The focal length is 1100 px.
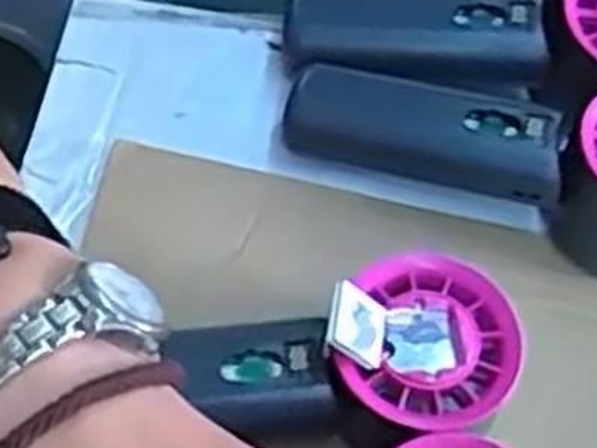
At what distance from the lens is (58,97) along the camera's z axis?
1.445 ft

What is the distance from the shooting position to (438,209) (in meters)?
0.43

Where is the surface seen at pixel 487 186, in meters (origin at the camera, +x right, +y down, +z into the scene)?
(0.069, -0.014, 0.414)

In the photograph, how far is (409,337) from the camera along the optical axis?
358mm

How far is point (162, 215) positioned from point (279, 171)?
0.05 m

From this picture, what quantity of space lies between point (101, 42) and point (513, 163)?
0.574 ft

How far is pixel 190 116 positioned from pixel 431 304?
13.5 cm

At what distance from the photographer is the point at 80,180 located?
0.42m

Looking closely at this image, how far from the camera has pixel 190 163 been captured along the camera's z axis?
1.401 feet

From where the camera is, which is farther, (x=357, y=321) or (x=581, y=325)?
(x=581, y=325)

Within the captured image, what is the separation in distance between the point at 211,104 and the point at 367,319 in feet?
0.45

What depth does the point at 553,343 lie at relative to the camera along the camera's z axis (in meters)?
0.42

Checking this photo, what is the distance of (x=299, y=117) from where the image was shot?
0.42 metres

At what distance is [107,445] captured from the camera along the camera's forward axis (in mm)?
256

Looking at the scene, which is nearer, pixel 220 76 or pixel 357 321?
pixel 357 321

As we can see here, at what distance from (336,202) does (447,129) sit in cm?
5.1

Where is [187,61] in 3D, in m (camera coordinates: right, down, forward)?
(-0.046, -0.068, 0.453)

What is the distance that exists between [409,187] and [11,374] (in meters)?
0.21

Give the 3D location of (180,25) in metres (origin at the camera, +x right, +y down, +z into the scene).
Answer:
(-0.050, -0.084, 0.461)

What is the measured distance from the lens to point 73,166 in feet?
1.38
